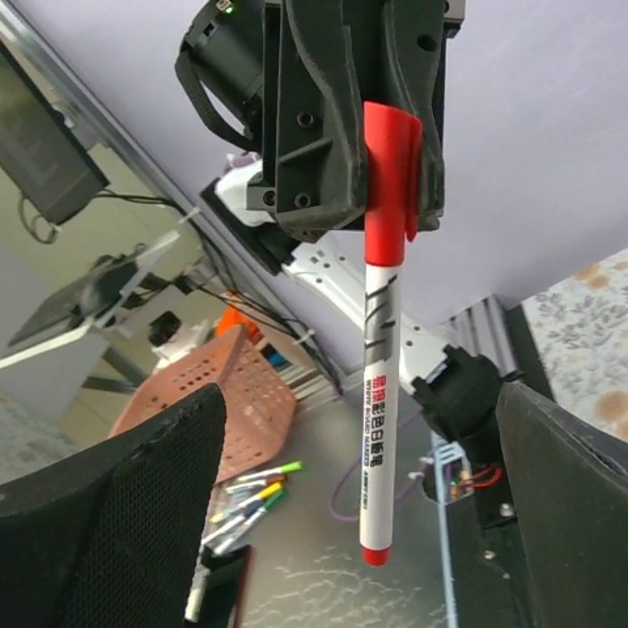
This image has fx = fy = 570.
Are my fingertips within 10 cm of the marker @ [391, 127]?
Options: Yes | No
Yes
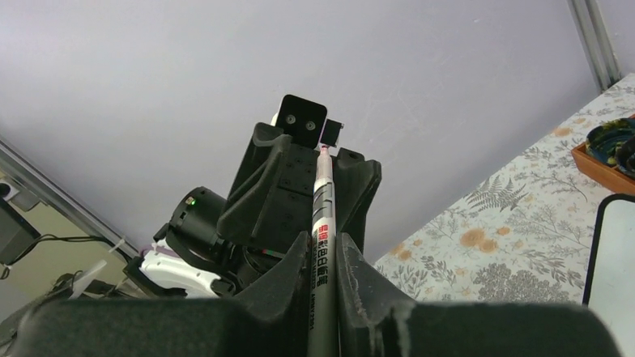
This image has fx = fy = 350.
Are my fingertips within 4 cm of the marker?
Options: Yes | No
No
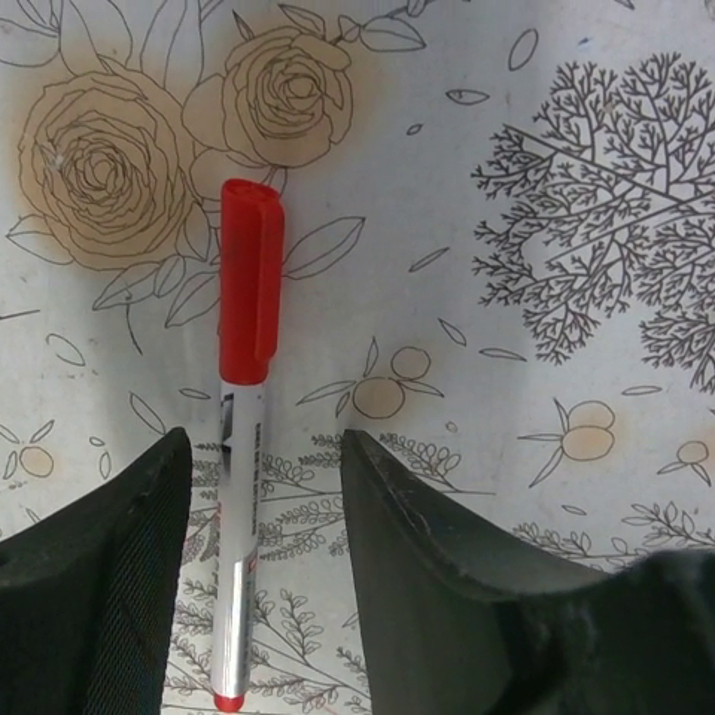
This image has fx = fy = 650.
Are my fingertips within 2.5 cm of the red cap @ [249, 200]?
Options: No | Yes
No
